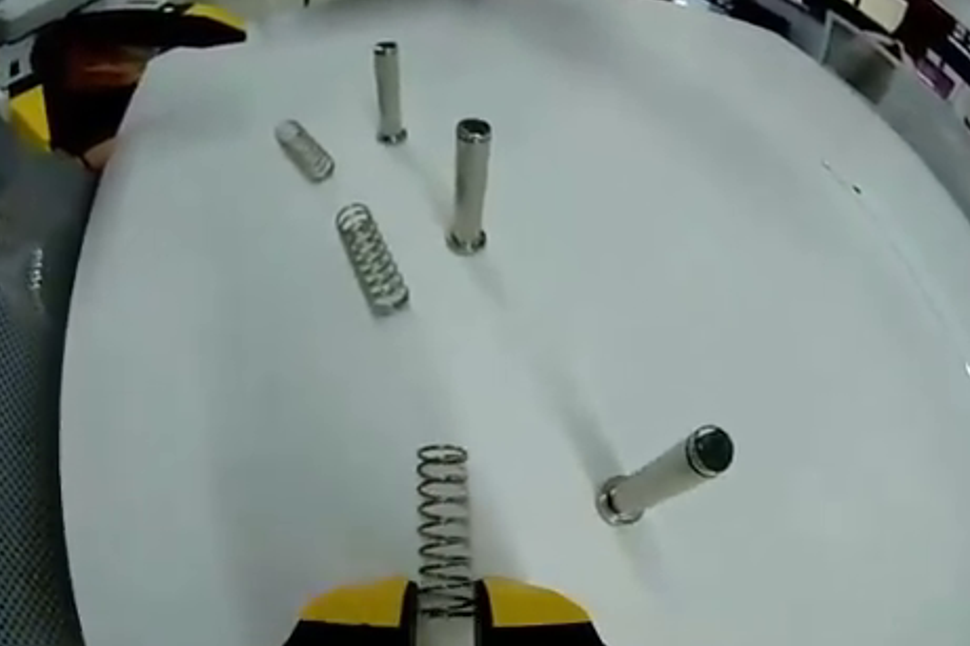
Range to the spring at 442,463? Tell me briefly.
It's 13.8cm away.
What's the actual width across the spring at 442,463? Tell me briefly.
Around 1.6cm across.
